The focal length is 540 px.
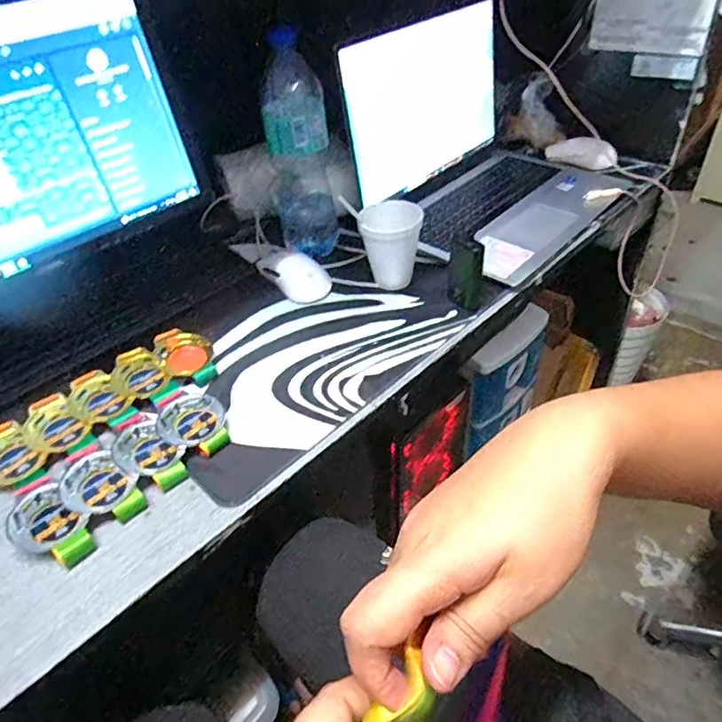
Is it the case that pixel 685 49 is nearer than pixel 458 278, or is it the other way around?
pixel 458 278

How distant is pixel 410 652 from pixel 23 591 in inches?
14.05

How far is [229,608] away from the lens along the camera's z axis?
0.75 m

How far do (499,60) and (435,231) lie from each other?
357 mm

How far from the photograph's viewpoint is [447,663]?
206 mm

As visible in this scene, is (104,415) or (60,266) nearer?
(104,415)

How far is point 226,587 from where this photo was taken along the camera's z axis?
2.490ft

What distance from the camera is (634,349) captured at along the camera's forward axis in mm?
1170

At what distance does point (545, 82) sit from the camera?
0.89 metres

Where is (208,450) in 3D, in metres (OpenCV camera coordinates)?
(-0.141, 0.082, 0.502)

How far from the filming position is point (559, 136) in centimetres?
96.2

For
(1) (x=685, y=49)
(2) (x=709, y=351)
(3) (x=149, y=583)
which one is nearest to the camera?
(3) (x=149, y=583)

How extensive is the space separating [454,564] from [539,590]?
0.03 meters

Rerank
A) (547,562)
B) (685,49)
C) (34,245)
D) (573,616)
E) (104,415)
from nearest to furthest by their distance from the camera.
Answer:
(547,562)
(104,415)
(34,245)
(685,49)
(573,616)

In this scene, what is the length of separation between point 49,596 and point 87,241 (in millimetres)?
397

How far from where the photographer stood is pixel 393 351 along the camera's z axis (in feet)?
2.00

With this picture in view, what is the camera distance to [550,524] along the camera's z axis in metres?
0.21

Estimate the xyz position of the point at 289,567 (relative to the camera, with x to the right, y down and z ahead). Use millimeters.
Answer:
(-76, 219, 576)

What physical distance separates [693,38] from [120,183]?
2.685ft

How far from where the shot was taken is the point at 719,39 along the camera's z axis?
1891 millimetres

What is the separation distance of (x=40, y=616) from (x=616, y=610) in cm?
100.0

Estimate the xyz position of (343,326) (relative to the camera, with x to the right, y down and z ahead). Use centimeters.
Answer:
(-2.1, -4.1, 65.9)

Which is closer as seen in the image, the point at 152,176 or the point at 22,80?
the point at 22,80
